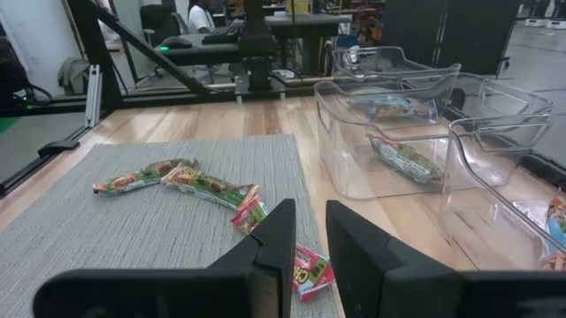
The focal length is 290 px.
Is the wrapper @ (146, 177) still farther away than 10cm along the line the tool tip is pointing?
yes
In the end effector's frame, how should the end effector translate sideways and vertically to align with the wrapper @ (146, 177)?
7.9in left, 4.1in down
